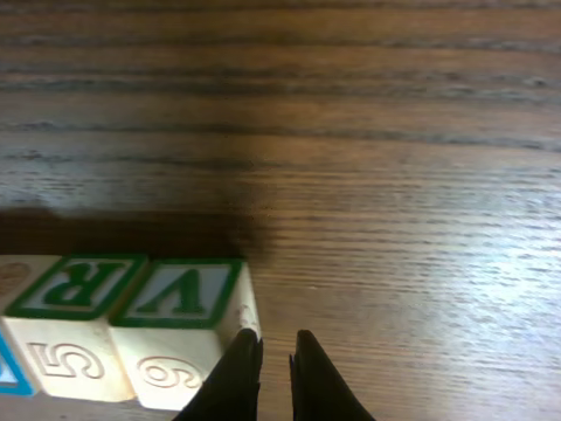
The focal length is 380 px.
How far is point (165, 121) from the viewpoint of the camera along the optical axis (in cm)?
9.7

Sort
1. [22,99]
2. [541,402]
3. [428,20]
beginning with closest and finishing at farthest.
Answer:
[428,20] < [22,99] < [541,402]

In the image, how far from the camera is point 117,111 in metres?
0.098

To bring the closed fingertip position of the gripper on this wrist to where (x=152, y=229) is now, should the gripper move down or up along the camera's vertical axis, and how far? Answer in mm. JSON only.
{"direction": "up", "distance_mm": 29}

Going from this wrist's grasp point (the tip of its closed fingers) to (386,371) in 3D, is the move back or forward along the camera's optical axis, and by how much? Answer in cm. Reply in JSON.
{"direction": "forward", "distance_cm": 3.0}

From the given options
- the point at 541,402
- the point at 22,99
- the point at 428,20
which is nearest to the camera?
the point at 428,20

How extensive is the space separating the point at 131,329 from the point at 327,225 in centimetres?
5.6

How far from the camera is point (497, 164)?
0.298ft

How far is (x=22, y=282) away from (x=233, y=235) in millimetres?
63

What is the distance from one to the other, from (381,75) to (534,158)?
41mm

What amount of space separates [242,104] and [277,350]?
0.081 m

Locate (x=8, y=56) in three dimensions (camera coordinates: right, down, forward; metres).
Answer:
(-0.070, -0.040, 0.096)

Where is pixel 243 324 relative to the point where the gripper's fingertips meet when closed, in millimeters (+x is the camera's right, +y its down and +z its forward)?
(-8, -2, 12)

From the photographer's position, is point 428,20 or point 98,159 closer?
point 428,20

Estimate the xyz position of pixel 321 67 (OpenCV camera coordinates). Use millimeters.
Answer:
(9, -33, 87)

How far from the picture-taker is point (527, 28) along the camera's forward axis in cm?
7.8

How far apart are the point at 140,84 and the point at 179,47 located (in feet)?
0.047

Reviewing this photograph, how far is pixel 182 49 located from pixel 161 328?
66 mm

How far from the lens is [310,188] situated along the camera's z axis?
3.96 inches

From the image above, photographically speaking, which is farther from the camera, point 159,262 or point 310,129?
point 159,262

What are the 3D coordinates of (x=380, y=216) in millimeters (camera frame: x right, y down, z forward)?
(26, 2, 101)

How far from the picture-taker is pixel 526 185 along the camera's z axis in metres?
0.092

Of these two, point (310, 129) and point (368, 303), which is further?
point (368, 303)

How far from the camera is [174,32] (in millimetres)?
87

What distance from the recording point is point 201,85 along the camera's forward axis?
3.63 inches

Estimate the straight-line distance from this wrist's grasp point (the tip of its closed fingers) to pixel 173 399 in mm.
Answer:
30

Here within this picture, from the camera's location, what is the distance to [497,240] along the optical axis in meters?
0.099
